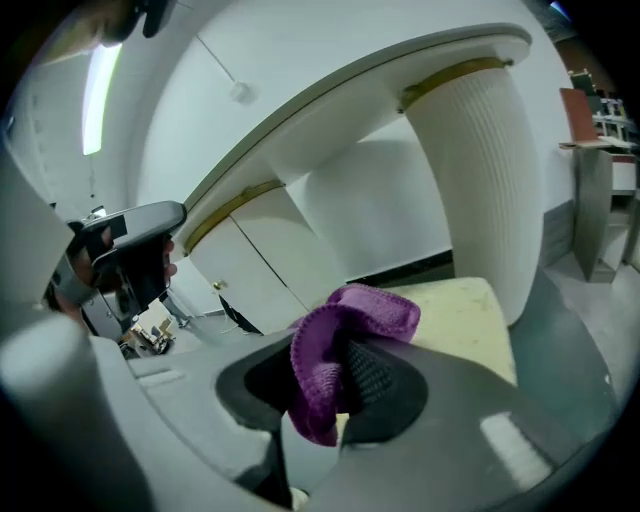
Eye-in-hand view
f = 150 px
**Question:** Please report the distance between the lens and the cloth at (335, 350).
**Answer:** 93 mm

**Question:** Give the depth of the point at (340, 194) relative to the camera.
**Answer:** 673 mm

**Question:** Which object, the point at (437, 186) or the point at (189, 301), has more distance to the camera?
**Answer:** the point at (189, 301)

**Question:** Between the point at (374, 197) and the point at (337, 141), which is nearer the lens?
**Answer:** the point at (337, 141)

**Question:** What's the range from the camera to the point at (412, 161)?
**Answer:** 520 mm

